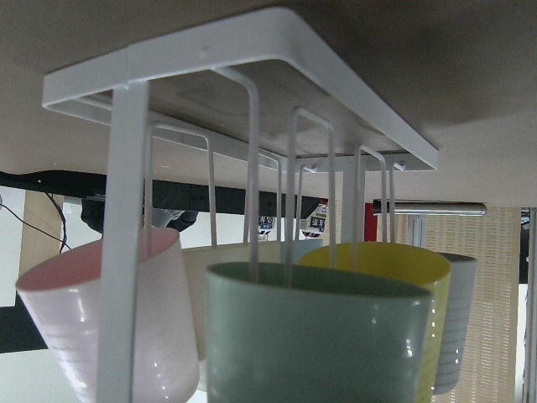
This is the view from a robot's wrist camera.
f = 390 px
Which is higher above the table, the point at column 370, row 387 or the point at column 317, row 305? point at column 370, row 387
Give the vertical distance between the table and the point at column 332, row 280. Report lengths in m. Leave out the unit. 0.085
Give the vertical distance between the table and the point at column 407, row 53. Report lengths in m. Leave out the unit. 0.000
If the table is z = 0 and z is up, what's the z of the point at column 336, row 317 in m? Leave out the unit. 0.086
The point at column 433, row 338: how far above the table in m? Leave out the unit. 0.110
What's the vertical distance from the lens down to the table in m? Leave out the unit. 0.063
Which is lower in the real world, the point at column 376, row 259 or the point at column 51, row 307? point at column 376, row 259
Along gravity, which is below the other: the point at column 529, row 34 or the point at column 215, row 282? point at column 529, row 34
